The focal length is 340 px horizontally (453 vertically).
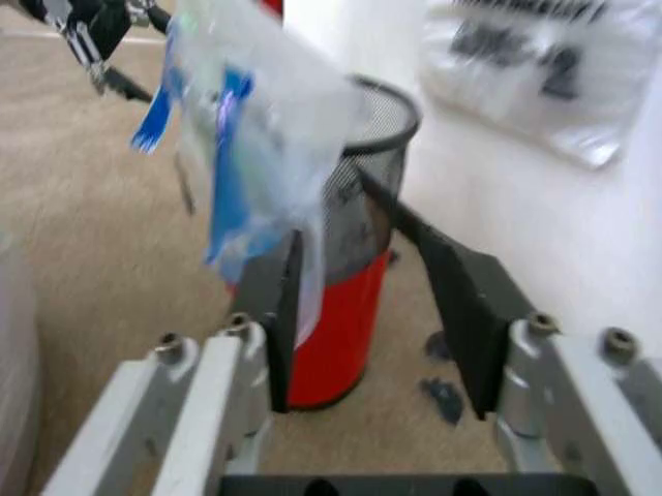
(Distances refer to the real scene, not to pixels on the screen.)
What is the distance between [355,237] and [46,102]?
1297mm

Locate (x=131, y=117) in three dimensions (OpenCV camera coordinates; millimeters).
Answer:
(-639, -320, 1083)

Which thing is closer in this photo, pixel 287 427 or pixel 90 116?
pixel 287 427

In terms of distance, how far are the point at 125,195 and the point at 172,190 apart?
0.315ft

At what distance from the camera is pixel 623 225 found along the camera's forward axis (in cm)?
38.4

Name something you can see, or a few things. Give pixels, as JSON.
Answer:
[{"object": "draped bag", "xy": [260, 144]}]

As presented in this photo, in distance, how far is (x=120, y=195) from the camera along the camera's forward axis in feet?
2.445

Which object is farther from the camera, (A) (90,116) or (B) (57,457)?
(A) (90,116)

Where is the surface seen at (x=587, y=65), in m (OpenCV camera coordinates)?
(0.293, -0.155, 0.377)

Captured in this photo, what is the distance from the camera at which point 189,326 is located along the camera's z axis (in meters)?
0.502

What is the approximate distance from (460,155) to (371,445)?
372mm

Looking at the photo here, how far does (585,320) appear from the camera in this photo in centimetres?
43.2

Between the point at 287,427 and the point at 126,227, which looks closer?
the point at 287,427

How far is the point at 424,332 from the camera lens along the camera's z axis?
1.730ft

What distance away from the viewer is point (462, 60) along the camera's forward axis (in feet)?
1.660

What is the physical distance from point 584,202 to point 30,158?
45.22 inches

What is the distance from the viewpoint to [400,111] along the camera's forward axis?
0.373m

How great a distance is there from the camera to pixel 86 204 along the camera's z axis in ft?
2.324
